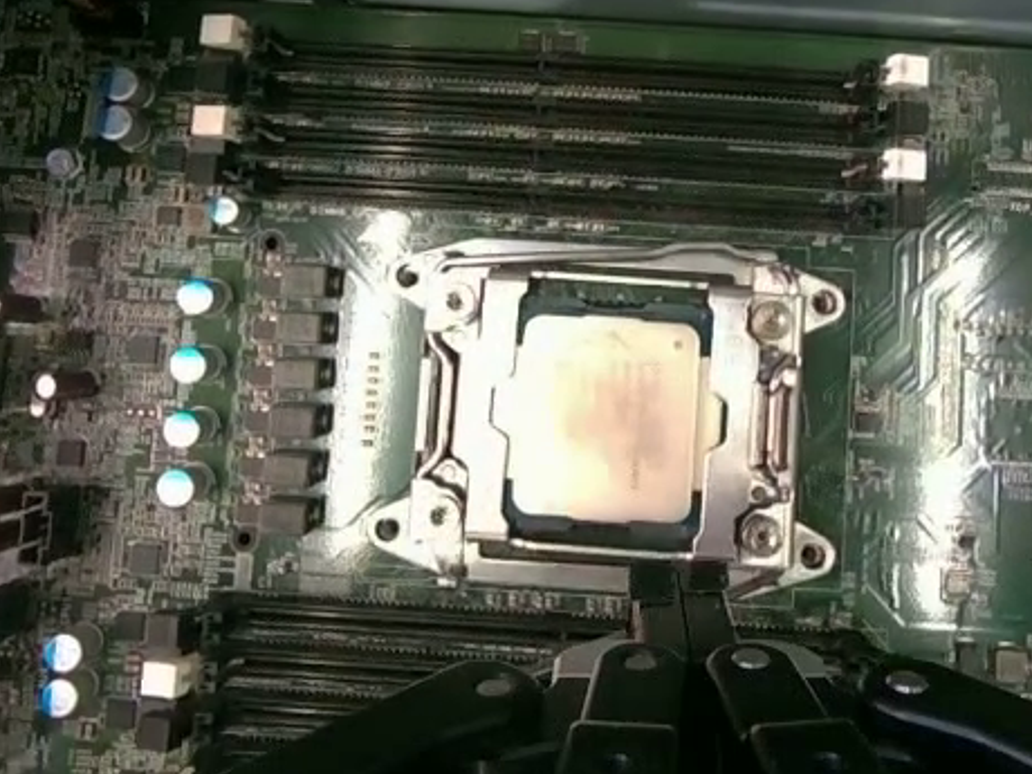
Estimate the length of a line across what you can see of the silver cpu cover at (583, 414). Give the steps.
True size ~ 8.2 cm
Opposite edges: (420, 407), (797, 424)
Size in the image = sqrt((797 - 420)**2 + (424 - 407)**2) = 377 px
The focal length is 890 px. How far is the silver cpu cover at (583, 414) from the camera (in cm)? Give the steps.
Distance = focal length * true size / size in the image = 890 * 8.2 / 377 = 19.4 cm
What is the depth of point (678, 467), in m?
0.190
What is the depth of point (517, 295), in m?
0.194
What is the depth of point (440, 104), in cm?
20.2
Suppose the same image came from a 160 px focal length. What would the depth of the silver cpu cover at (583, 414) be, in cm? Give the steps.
Distance = focal length * true size / size in the image = 160 * 8.2 / 377 = 3.5 cm
